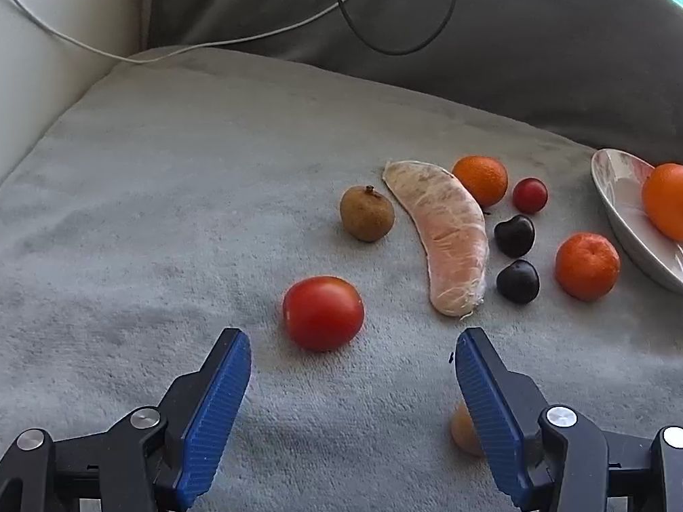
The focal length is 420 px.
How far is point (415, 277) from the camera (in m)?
0.214
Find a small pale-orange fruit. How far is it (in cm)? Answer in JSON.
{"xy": [460, 432], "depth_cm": 14.5}
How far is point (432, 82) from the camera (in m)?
0.384
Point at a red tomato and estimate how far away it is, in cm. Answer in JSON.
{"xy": [325, 313], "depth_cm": 16.0}
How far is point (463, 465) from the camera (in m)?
0.143
